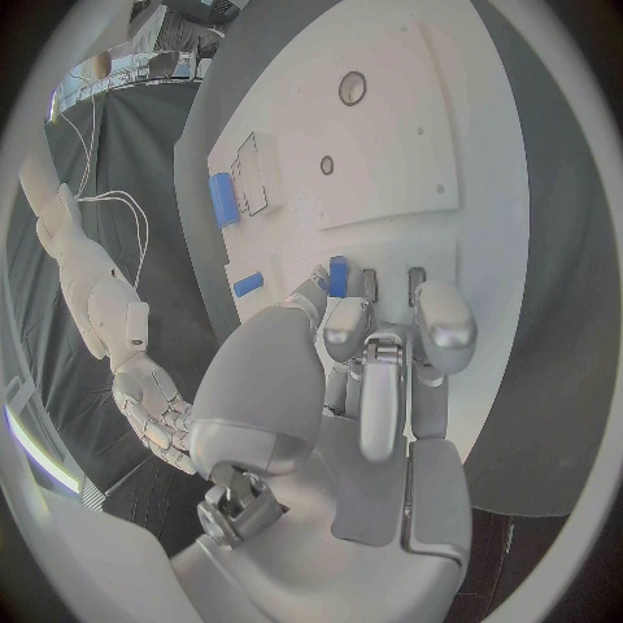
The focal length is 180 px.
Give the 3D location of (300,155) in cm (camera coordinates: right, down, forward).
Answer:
(-1.3, -11.4, 13.3)

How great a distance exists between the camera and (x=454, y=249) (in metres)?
0.085

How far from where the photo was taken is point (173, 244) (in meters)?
0.700

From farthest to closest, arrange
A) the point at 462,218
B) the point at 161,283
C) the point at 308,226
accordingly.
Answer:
the point at 161,283 → the point at 308,226 → the point at 462,218

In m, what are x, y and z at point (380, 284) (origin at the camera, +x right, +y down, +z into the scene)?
(0.050, -0.018, 0.128)

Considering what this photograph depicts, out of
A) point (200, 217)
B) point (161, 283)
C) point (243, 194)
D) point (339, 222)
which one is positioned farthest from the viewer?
point (161, 283)

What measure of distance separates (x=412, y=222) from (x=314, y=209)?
8.1cm

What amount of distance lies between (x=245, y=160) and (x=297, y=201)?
0.254ft

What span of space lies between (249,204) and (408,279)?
0.173 m

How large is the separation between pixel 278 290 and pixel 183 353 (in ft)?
3.307

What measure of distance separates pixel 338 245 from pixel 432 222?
0.077 m

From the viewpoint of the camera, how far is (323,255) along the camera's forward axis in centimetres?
15.8

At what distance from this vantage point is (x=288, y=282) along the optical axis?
8.18 inches

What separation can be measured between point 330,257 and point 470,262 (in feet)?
0.363

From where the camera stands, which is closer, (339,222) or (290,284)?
(339,222)

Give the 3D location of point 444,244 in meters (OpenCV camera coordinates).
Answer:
(0.080, -0.035, 0.088)

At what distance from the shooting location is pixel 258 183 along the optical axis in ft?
0.515

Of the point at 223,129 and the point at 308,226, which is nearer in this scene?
the point at 308,226

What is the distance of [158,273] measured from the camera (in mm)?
690

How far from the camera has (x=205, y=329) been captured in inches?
37.58

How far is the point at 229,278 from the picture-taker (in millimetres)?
296

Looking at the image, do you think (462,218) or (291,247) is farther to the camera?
(291,247)

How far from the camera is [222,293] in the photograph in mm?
405
